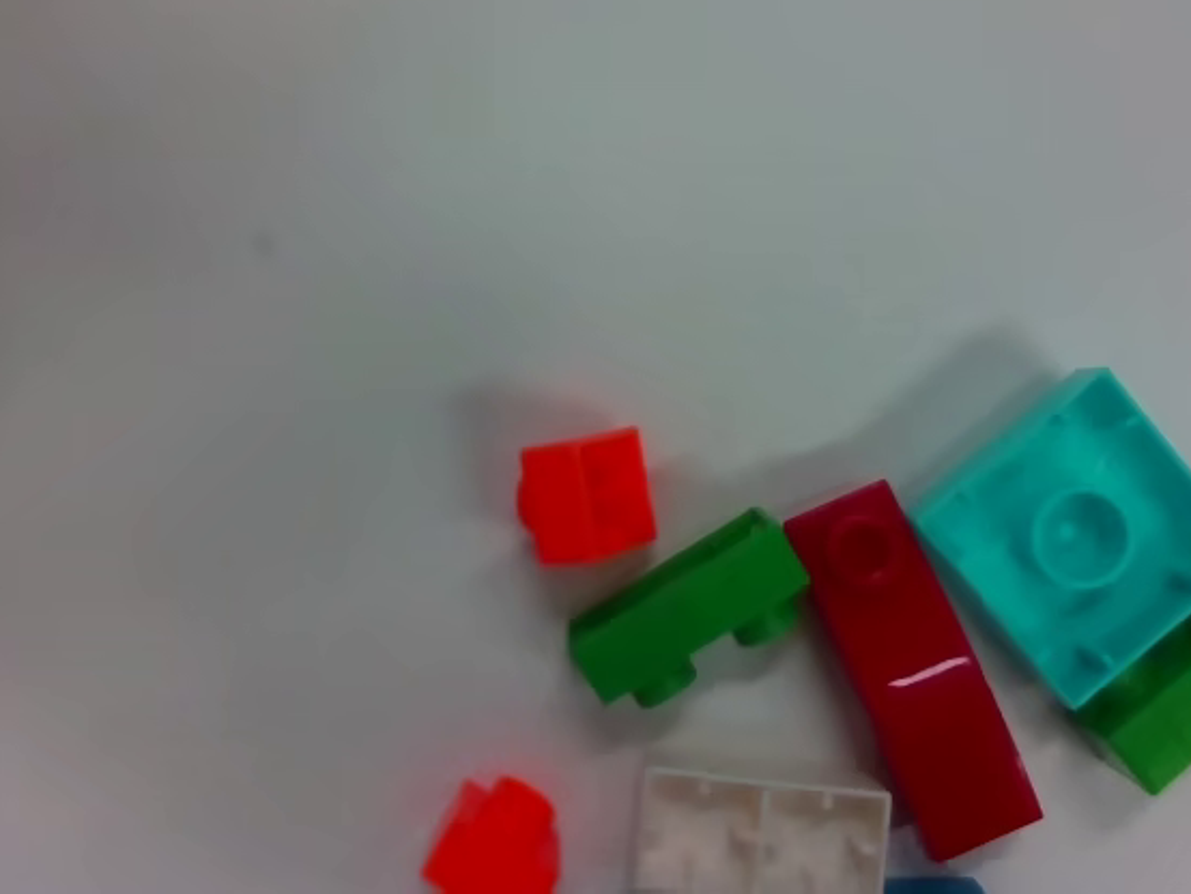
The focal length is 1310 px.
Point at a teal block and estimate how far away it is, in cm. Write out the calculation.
Pixel: (1078, 529)
Edge pixels: (1000, 437), (1165, 635)
Apparent size = sqrt((1165 - 1000)^2 + (635 - 437)^2) = 258 px
Real size ≈ 3.2 cm
Depth = focal length * real size / apparent size = 1310 * 3.2 / 258 = 16.2 cm
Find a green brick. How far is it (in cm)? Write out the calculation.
Pixel: (738, 581)
Edge pixels: (588, 679), (794, 555)
Apparent size = sqrt((794 - 588)^2 + (679 - 555)^2) = 240 px
Real size ≈ 3.1 cm
Depth = focal length * real size / apparent size = 1310 * 3.1 / 240 = 16.9 cm
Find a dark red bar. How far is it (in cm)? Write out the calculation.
Pixel: (878, 594)
Edge pixels: (835, 501), (990, 839)
Apparent size = sqrt((990 - 835)^2 + (839 - 501)^2) = 372 px
Real size ≈ 4.8 cm
Depth = focal length * real size / apparent size = 1310 * 4.8 / 372 = 16.9 cm
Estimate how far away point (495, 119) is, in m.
0.181
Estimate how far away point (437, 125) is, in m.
0.181
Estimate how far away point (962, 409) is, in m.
0.181
